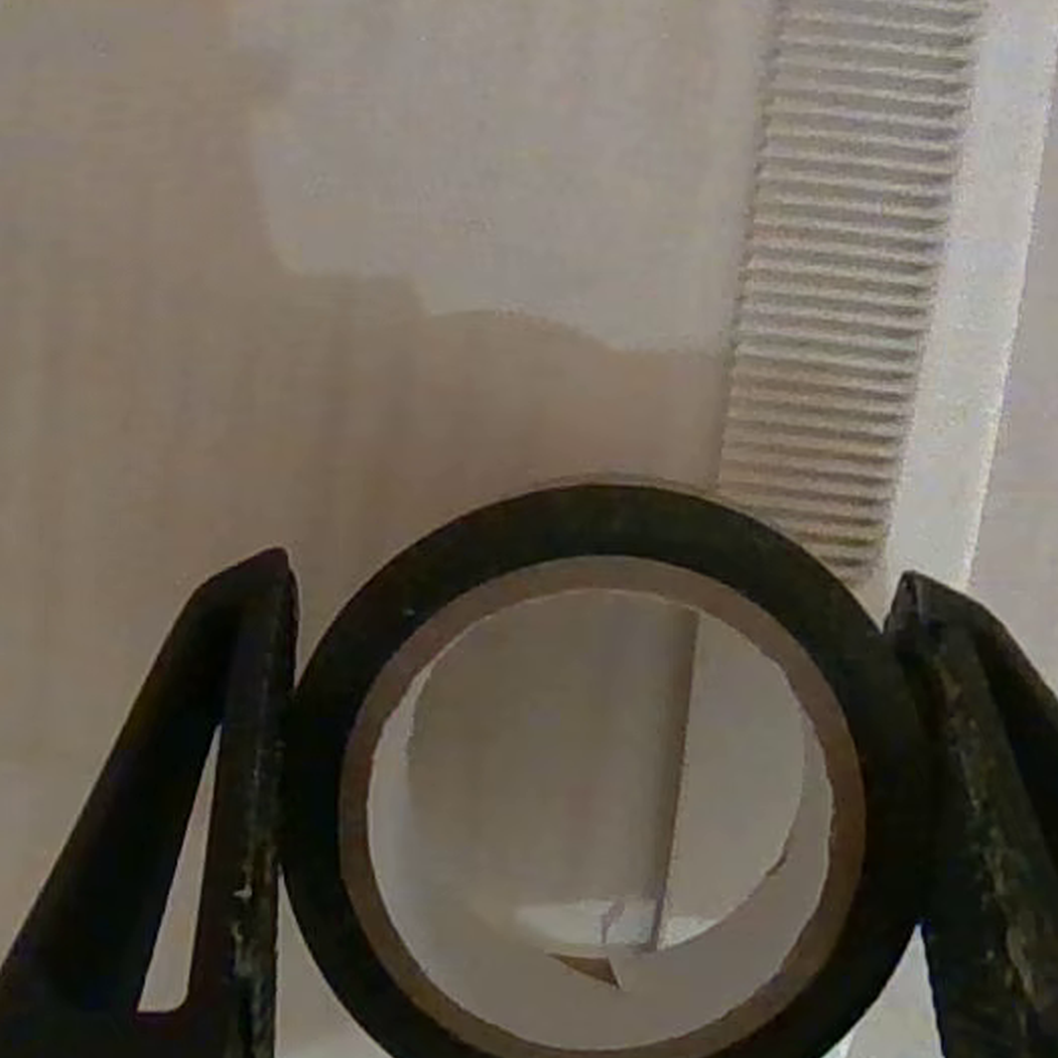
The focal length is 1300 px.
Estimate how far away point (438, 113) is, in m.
0.130
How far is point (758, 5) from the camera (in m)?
0.128
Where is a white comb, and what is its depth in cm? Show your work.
Pixel: (813, 339)
Opposite edges: (746, 240), (938, 265)
Size in the image = √((938 − 746)² + (265 − 240)²) = 194 px
Actual size ≈ 2.0 cm
Distance from the camera = focal length × actual size ÷ size in the image = 1300 × 2.0 ÷ 194 = 13.4 cm
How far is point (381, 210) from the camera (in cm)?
13.2
